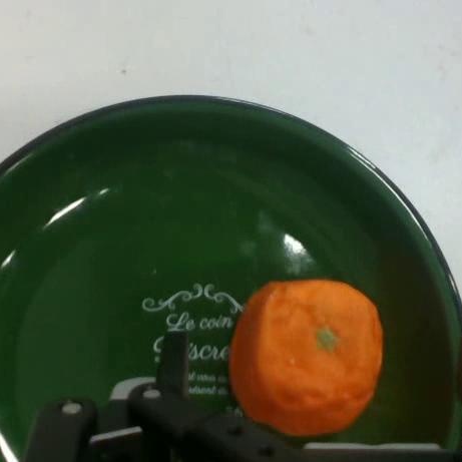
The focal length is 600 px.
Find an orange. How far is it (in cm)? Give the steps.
Location: (306, 355)
Edges: (306, 280), (306, 436)
Size in the image = 436 - 280 = 156 px
Actual size: about 5.8 cm
Depth = focal length * actual size / size in the image = 600 * 5.8 / 156 = 22.3 cm
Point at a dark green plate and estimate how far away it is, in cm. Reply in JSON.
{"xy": [80, 290], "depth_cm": 27.4}
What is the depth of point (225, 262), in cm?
28.0
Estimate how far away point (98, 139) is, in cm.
27.2
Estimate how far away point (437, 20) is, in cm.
33.0
